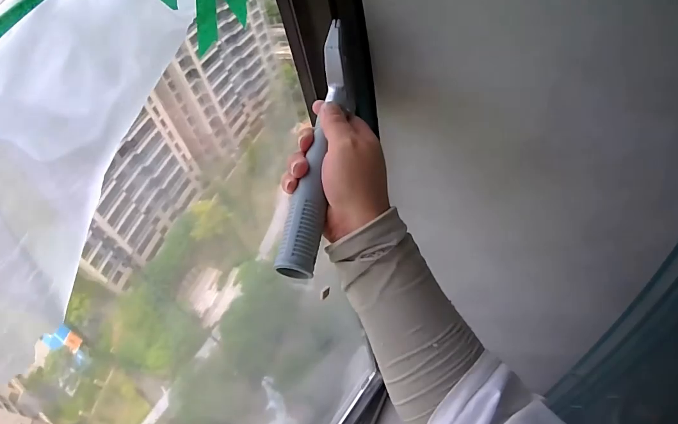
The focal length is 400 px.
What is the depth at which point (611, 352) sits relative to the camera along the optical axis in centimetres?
41.9

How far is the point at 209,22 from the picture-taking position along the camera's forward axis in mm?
271

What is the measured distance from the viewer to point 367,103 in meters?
0.418

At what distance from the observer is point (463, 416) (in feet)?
0.821

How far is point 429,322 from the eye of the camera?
272 millimetres

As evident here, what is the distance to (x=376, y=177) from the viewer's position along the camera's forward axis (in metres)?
0.291

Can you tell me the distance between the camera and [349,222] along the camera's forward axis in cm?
28.0
